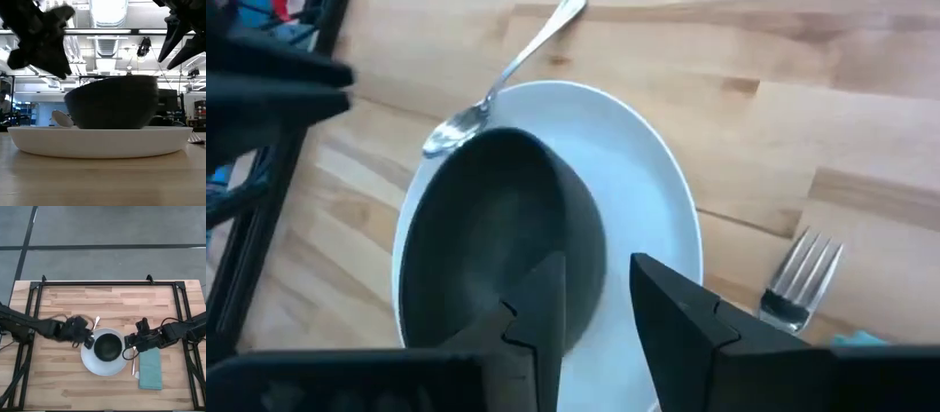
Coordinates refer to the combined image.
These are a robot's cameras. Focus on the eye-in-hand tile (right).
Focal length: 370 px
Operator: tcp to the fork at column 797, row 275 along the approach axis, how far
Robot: 7.9 centimeters
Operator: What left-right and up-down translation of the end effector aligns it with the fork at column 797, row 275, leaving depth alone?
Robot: right: 11.2 centimeters, then down: 5.1 centimeters
